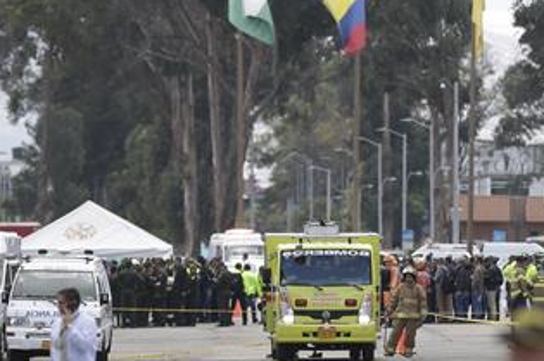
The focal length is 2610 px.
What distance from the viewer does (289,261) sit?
47.7 meters

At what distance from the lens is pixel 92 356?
22.6 meters

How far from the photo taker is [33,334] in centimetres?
4396

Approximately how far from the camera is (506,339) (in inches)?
391

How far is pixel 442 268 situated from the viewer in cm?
7291

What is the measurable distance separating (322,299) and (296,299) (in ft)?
1.54

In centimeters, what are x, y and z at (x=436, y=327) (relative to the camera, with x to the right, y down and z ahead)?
(416, 372, 6608)

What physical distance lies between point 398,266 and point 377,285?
15829 millimetres

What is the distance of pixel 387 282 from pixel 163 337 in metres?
8.98

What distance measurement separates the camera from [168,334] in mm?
63963

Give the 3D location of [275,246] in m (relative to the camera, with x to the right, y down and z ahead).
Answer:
(0.06, 1.23, 49.00)

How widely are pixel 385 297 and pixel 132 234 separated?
60.0 ft

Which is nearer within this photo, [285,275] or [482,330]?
[285,275]

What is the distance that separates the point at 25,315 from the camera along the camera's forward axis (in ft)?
144

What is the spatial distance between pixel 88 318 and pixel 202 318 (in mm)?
51677

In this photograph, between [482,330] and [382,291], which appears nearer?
[382,291]

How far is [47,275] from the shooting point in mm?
46141

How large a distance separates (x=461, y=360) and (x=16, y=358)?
26.0 feet

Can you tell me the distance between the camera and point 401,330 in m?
47.9

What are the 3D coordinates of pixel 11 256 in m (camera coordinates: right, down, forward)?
(-5.31, 1.55, 53.35)
